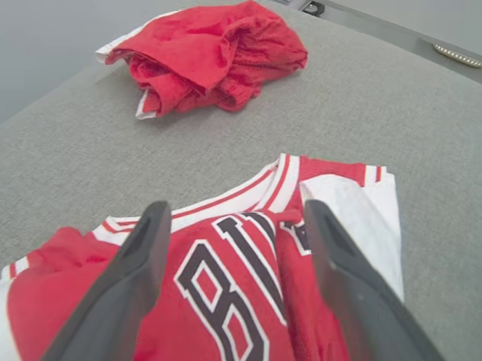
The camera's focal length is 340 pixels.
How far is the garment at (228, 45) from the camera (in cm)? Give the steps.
True span ≈ 14.4 cm
Edge pixels: (143, 94), (280, 17)
Apparent span = √((280 - 143)² + (94 - 17)²) = 157 px
Distance = focal length × true span / apparent span = 340 × 14.4 / 157 = 31.2 cm
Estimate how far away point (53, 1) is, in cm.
56.6
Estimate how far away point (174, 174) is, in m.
0.27
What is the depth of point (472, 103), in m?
0.37
